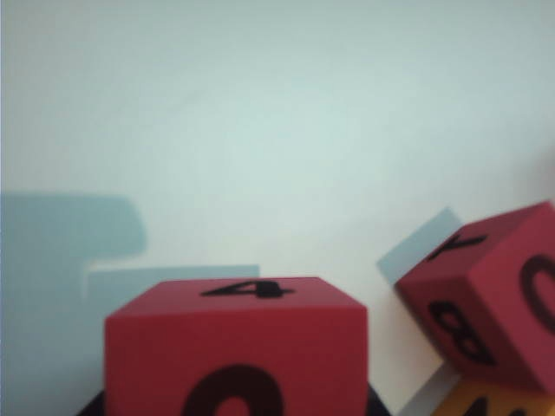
> How far must the jaws travel forward to reach the level of the yellow block?
about 4.3 cm
> fingers -> the red cube near (270, 347): lateral, vertical, depth?
0.7 cm to the right, 1.9 cm up, 1.1 cm back
> What left-right and up-down translation of the end effector aligns it with the yellow block, leaving depth alone?
8.8 cm to the right, 7.2 cm down
